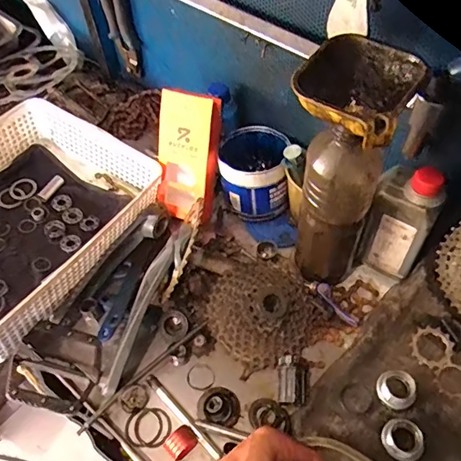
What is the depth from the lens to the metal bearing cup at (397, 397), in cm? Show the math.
Opposite edges: (375, 390), (416, 390)
Physical span across the view ≈ 4.7 cm
Span in pixels = 416 − 375 = 41 px
Focal length ≈ 470 px
Distance = focal length × physical span ÷ span in pixels = 470 × 4.7 ÷ 41 = 53.9 cm
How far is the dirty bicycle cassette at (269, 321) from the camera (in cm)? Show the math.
Opposite edges: (241, 263), (299, 353)
Physical span across the view ≈ 13.2 cm
Span in pixels = √((299 − 241)² + (353 − 263)²) = 107 px
Distance = focal length × physical span ÷ span in pixels = 470 × 13.2 ÷ 107 = 58.0 cm
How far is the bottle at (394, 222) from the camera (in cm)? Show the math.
Opposite edges: (428, 166), (389, 276)
Physical span across the view ≈ 14.2 cm
Span in pixels = √((428 − 389)² + (276 − 166)²) = 117 px
Distance = focal length × physical span ÷ span in pixels = 470 × 14.2 ÷ 117 = 57.0 cm
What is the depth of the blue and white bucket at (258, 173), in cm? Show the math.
Opposite edges: (255, 124), (255, 221)
Physical span across the view ≈ 13.8 cm
Span in pixels = 221 − 124 = 97 px
Distance = focal length × physical span ÷ span in pixels = 470 × 13.8 ÷ 97 = 66.9 cm
